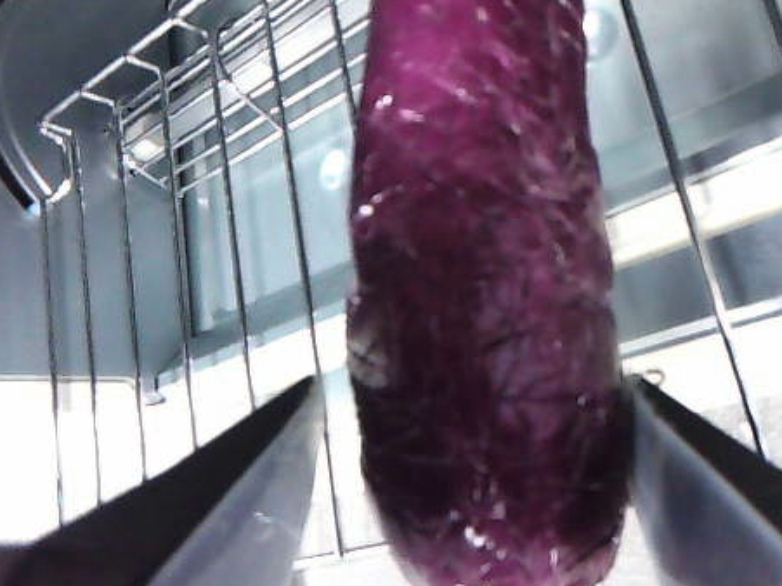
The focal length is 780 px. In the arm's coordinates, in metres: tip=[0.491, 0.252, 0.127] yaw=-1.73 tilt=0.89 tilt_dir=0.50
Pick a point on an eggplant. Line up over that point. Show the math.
Eggplant: pixel (484, 264)
Going straight down, the gripper lands at: (484, 431)
Gap right in the image ≈ 0.013 m
Gap up in the image ≈ 0.021 m
Image right, in the arm's axes = (cos(yaw), sin(yaw)) = (cos(-1.73), sin(-1.73)) = (-0.159, -0.987)
Image up, in the arm's axes = (-sin(yaw), cos(yaw)) = (0.987, -0.159)
Move = gap right × image right + gap up × image up = 0.013 × (-0.159, -0.987) + 0.021 × (0.987, -0.159) = (0.019, -0.016) m
New position = tip + move = (0.491, 0.252) + (0.019, -0.016) = (0.510, 0.236) m
Distance to move = √(0.019² + (-0.016)²) = 0.025 m
Lined up to begin with (within 0.02 m)? 0.025 ≥ 0.02, so no
